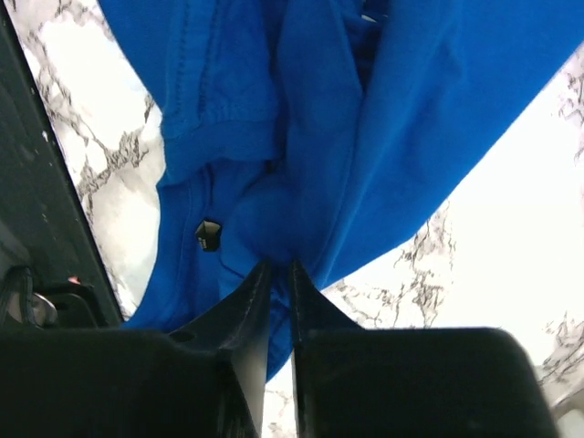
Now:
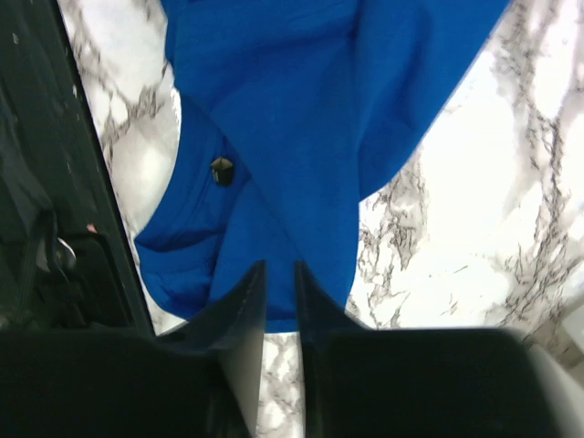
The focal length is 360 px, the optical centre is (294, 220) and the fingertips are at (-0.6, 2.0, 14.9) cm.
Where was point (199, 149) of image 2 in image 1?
[184, 210]
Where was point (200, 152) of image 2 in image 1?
[185, 213]
